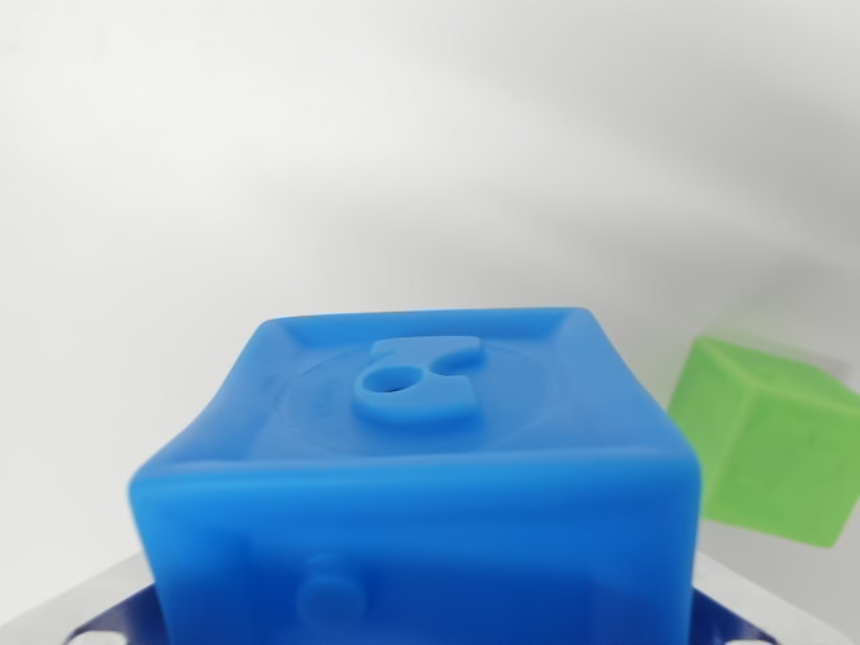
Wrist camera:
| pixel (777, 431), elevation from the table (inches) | 2.0 |
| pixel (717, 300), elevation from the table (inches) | 0.0 |
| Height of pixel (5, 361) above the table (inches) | 0.0 |
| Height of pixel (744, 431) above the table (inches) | 2.0 |
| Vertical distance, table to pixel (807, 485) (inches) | 2.0 |
